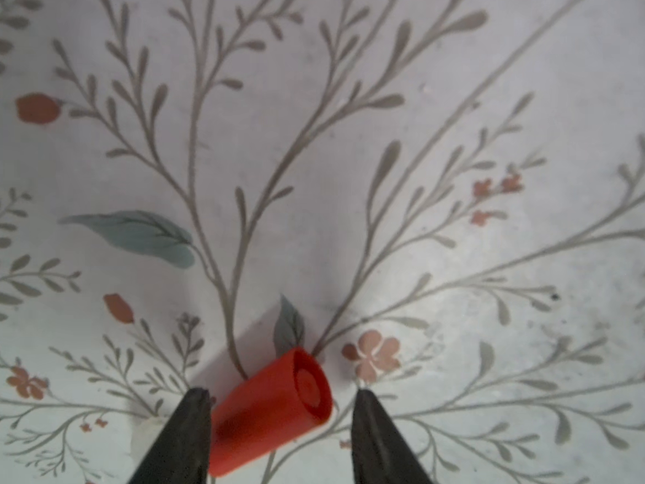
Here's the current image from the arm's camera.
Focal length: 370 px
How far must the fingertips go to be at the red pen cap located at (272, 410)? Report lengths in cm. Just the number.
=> 0.4
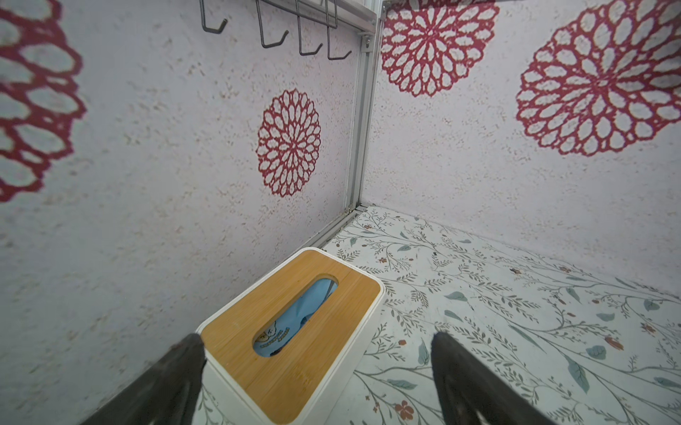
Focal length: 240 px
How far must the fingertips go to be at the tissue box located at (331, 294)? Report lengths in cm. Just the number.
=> 17.9
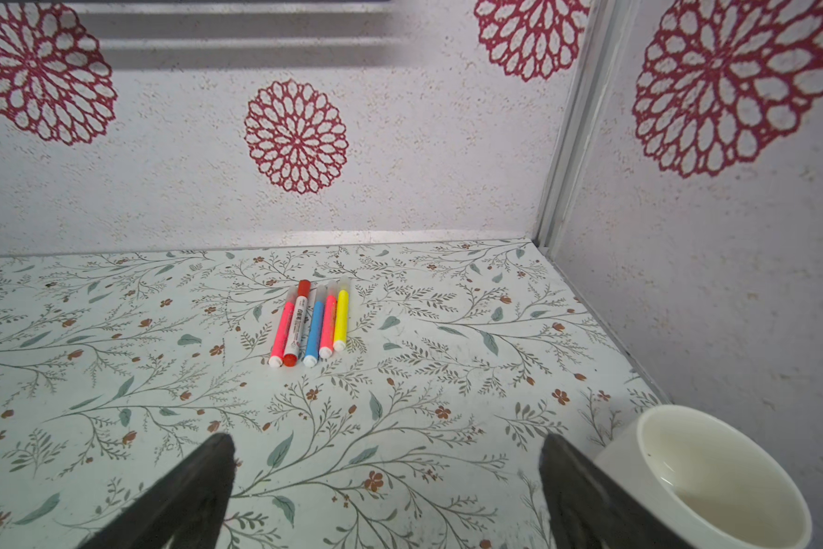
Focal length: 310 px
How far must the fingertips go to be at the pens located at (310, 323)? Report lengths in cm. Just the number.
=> 34.5
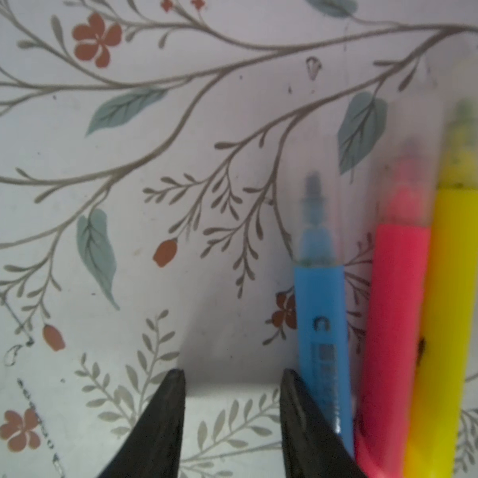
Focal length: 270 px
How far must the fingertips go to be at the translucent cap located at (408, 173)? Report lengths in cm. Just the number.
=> 8.9
